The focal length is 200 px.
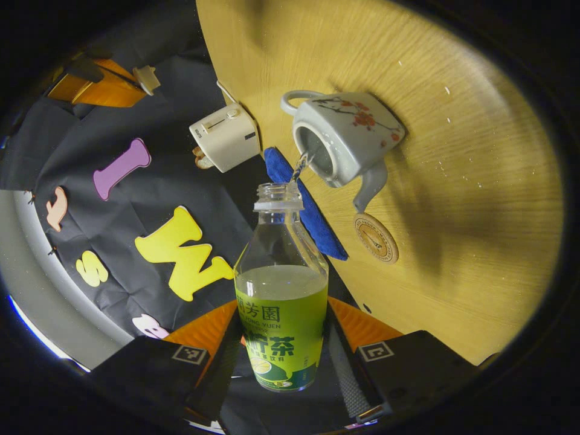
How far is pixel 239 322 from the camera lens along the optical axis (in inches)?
4.17

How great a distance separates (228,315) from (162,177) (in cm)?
58.8

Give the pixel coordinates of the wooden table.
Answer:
(467, 181)

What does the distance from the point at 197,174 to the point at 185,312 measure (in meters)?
0.593

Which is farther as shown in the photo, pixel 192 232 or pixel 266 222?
pixel 192 232

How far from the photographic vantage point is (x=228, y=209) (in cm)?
56.1

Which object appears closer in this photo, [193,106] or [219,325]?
[219,325]

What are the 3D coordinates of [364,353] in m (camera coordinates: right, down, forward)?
(0.033, 0.065, 0.057)

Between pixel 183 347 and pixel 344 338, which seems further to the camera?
pixel 344 338

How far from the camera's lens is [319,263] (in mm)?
106

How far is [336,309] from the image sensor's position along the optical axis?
0.364ft

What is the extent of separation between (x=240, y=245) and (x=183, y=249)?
19.8 centimetres

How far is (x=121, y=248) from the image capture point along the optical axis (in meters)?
0.517

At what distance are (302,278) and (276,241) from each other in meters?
0.026

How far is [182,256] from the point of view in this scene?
1.814ft

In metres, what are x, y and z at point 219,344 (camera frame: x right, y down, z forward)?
(-0.035, 0.073, 0.071)

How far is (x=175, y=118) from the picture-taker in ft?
1.530

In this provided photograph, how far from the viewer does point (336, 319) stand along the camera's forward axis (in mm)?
99
